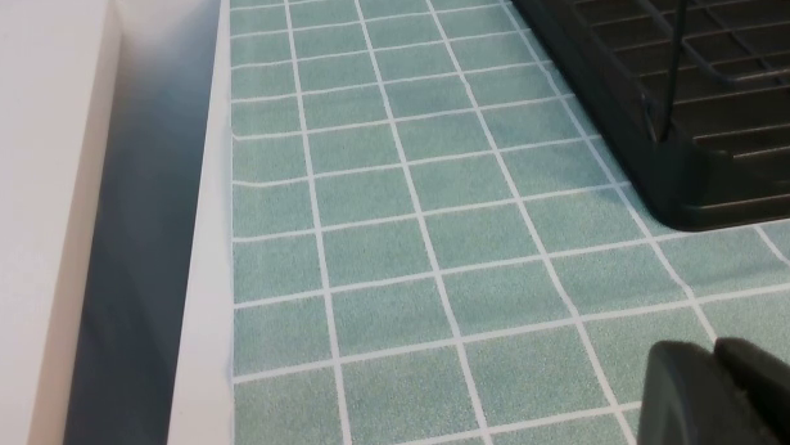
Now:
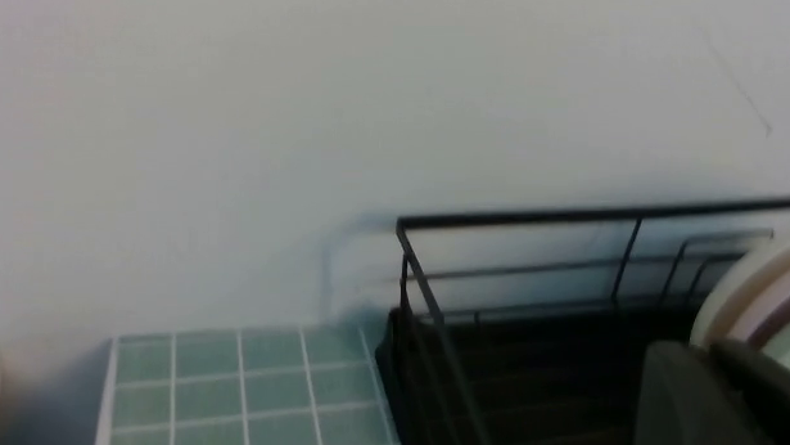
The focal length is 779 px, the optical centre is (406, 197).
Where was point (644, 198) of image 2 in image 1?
out of view
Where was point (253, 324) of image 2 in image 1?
out of view
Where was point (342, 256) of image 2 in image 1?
out of view
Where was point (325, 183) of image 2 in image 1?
out of view
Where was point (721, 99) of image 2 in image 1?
out of view
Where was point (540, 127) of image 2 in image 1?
out of view
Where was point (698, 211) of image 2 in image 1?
out of view
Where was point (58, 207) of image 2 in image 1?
out of view
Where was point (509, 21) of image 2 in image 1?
out of view
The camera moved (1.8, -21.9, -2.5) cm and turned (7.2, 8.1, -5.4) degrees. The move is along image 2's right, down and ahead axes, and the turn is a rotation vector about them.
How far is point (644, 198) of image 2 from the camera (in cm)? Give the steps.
Same point in image 1: out of view, so can't triangulate
Depth ≈ 63.7 cm
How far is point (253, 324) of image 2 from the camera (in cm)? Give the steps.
Same point in image 1: out of view, so can't triangulate
Depth ≈ 64.3 cm
